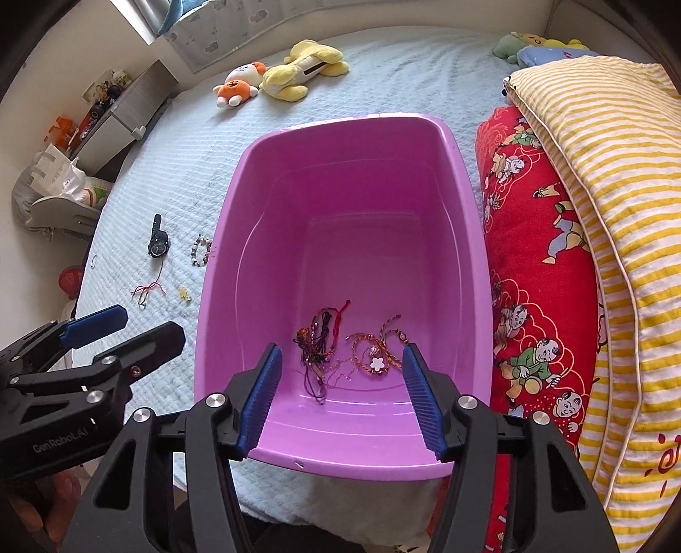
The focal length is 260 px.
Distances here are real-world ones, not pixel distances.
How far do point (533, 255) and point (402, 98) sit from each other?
1.703ft

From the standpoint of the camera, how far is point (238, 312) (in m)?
0.272

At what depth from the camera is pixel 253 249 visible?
0.302 m

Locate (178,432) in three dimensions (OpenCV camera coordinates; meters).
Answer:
(-0.053, 0.046, 0.063)

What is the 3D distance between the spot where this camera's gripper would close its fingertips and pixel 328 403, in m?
0.260

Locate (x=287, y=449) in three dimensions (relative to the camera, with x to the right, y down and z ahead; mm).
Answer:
(-45, 132, 185)

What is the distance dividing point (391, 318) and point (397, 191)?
0.614ft

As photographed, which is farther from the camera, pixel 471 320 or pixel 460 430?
pixel 471 320

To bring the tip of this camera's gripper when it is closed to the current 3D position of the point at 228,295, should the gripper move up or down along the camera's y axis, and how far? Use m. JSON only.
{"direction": "up", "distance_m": 0.031}

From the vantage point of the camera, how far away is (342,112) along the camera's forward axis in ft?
1.666

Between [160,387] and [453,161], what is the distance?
0.632 metres

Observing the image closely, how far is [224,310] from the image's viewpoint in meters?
0.250

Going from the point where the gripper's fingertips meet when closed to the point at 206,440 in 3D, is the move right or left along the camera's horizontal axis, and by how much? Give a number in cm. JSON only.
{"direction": "left", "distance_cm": 4.0}

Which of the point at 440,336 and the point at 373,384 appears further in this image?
the point at 373,384

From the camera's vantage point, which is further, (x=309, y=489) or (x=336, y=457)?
(x=309, y=489)

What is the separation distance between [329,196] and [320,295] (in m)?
0.155

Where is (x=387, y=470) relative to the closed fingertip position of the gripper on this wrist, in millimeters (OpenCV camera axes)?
(32, 95, 28)

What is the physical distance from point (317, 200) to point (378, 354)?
0.252m

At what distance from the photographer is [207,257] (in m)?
0.476

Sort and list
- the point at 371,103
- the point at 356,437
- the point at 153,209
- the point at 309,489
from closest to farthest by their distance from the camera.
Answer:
the point at 356,437
the point at 309,489
the point at 371,103
the point at 153,209

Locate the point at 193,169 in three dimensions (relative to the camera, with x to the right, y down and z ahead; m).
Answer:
(-0.410, -0.334, 0.580)

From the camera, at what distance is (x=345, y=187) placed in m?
0.365

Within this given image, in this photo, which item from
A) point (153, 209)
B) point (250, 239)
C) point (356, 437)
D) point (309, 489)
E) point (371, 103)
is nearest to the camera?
point (356, 437)

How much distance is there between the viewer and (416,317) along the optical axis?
36.1 cm

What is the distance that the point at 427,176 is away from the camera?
30.2 cm

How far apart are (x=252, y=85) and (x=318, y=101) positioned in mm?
285

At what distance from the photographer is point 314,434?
0.227 metres
